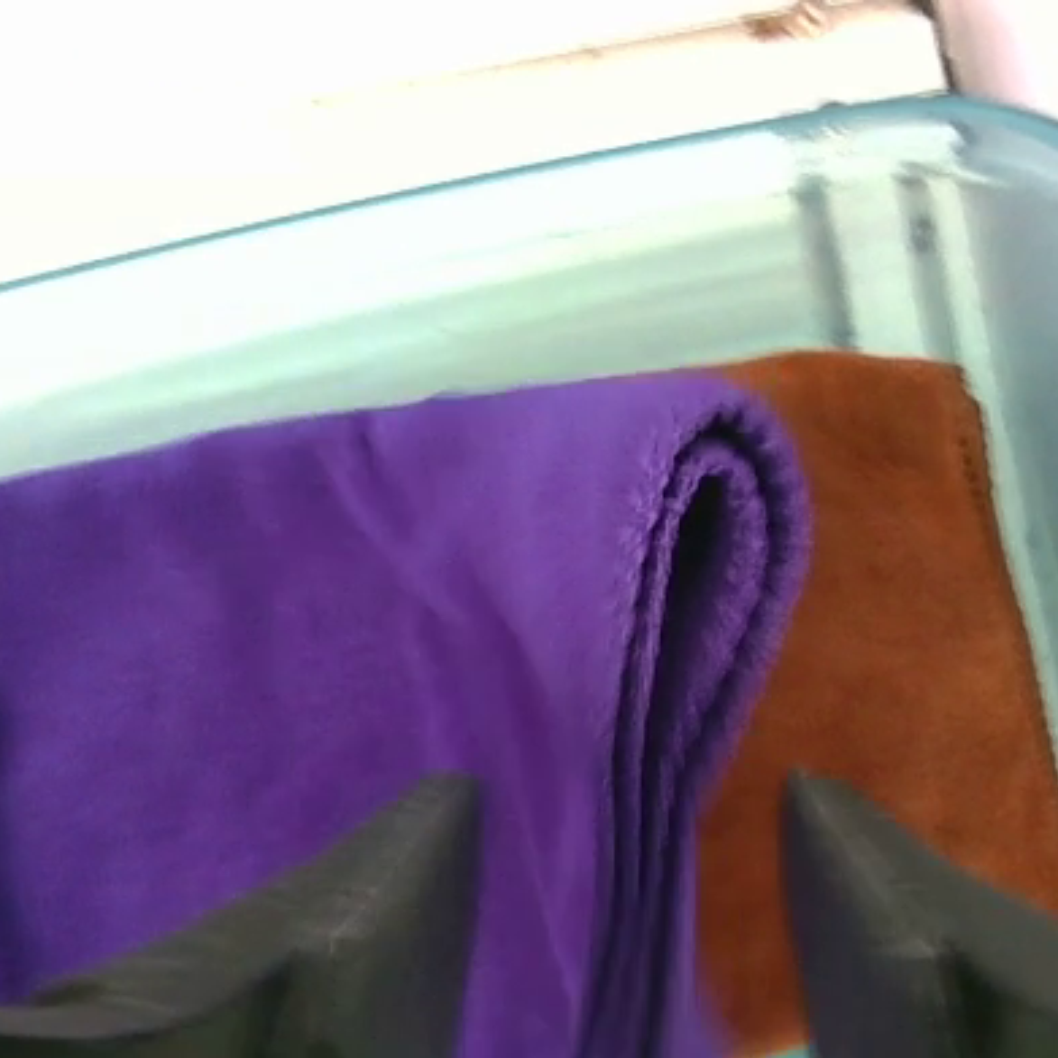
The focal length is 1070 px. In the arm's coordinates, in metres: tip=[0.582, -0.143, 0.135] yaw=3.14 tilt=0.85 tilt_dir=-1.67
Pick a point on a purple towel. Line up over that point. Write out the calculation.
Purple towel: at (85, 696)
Spot straight below the gripper: (604, 772)
Error right in the picture ≈ -0.111 m
Error up in the picture ≈ 0.004 m
Picture right, in the arm's axes = (cos(yaw), sin(yaw)) = (cos(3.14), sin(3.14)) = (-1.000, 0.002)
Picture up, in the arm's axes = (-sin(yaw), cos(yaw)) = (-0.002, -1.000)
Move = error right · picture right + error up · picture up = -0.111 · (-1.000, 0.002) + 0.004 · (-0.002, -1.000) = (0.111, -0.004) m
New position = tip + move = (0.582, -0.143) + (0.111, -0.004) = (0.693, -0.147) m
Length of the move = √(0.111² + (-0.004)²) = 0.111 m
Lined up already (within 0.02 m)? 0.111 ≥ 0.02, so no
